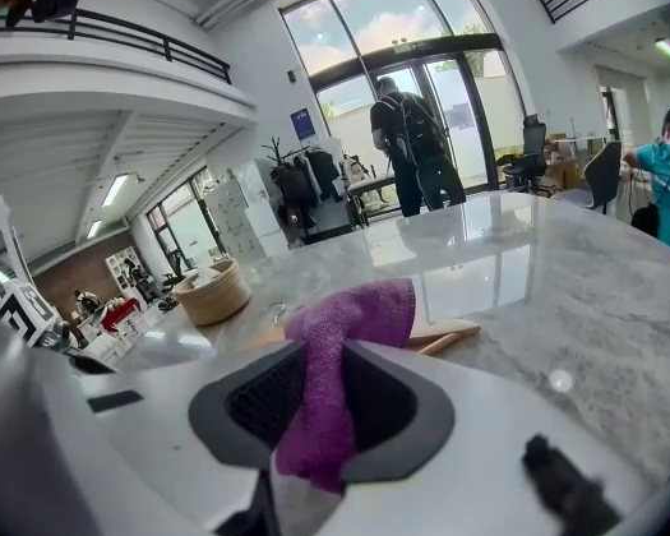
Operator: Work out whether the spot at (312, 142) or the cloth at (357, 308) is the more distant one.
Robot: the spot at (312, 142)
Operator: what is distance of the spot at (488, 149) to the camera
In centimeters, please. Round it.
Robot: 236 cm
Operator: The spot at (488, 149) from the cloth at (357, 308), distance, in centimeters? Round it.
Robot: 388 cm
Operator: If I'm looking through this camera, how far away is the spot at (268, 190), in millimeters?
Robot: 2761 mm
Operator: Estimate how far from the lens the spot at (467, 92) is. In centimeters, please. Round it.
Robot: 203 cm
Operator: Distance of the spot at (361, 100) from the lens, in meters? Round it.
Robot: 2.44 m
